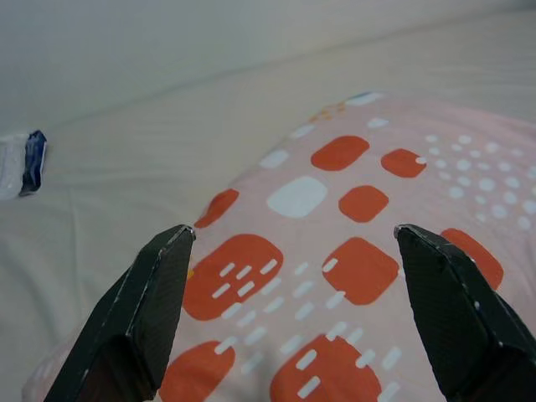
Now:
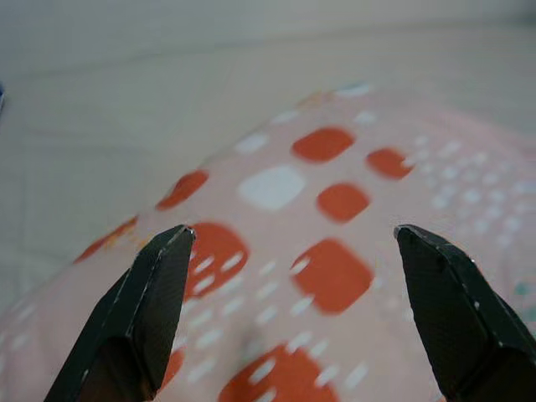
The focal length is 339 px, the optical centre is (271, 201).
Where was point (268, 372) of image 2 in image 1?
[312, 359]
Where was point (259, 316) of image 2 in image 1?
[298, 311]
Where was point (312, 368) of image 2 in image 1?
[351, 353]
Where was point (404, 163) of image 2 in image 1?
[417, 161]
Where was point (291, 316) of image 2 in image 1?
[327, 310]
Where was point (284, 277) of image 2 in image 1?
[317, 275]
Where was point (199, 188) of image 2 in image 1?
[231, 204]
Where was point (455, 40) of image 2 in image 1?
[460, 36]
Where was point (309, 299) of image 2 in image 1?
[342, 292]
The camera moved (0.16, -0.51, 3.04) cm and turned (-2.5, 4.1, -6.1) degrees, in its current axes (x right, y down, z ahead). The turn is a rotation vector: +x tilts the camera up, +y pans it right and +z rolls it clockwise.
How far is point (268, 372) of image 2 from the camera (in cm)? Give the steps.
Same point in image 1: (312, 359)
Lens distortion: small
Corrected for the turn = (312, 359) rotated by (2.5, -4.1, 6.1) degrees = (271, 343)
Disparity in y = 343 - 372 = -29 px
Pixels from centre = 343 - 201 = 142 px
Depth = (focal length × move down - pixels from centre × move ahead) / disparity = (339 × (-0.51) - 142 × 3.04) / (-29) = (-172.89 - 431.68) / (-29) = -604.57 / (-29) = 20.8 cm
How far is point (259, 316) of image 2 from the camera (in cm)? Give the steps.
Same point in image 1: (298, 311)
Lens distortion: small
Corrected for the turn = (298, 311) rotated by (2.5, -4.1, 6.1) degrees = (263, 296)
Disparity in y = 296 - 316 = -20 px
Pixels from centre = 296 - 201 = 95 px
Depth = (focal length × move down - pixels from centre × move ahead) / disparity = (339 × (-0.51) - 95 × 3.04) / (-20) = (-172.89 - 288.8) / (-20) = -461.69 / (-20) = 23.1 cm
